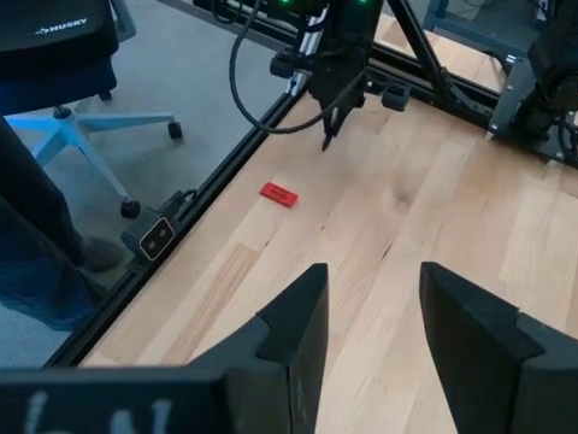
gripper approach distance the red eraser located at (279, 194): 41.5 cm
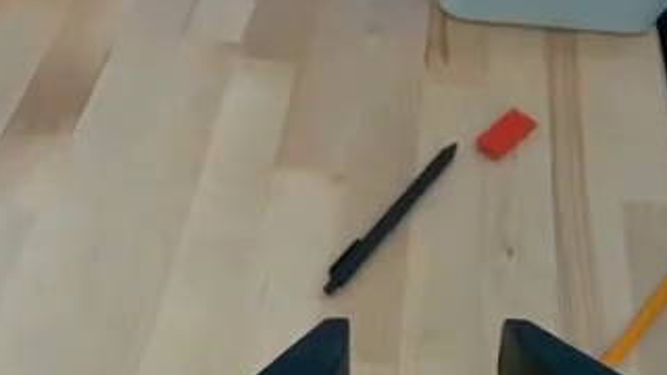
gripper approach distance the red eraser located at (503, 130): 38.4 cm
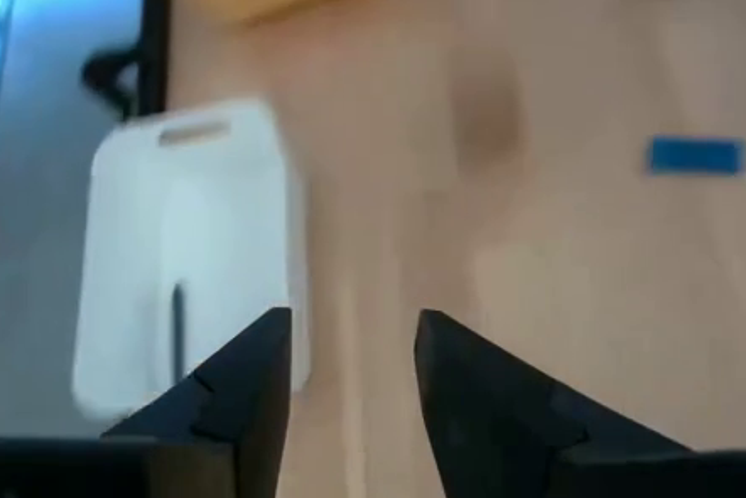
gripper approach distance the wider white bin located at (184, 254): 30.8 cm
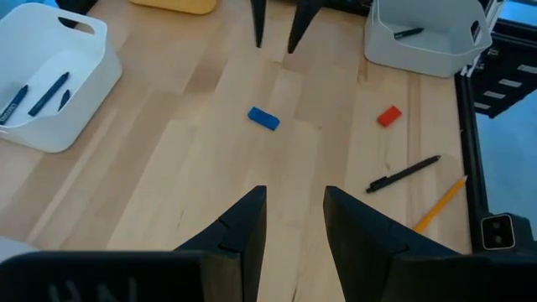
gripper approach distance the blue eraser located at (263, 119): 32.9 cm
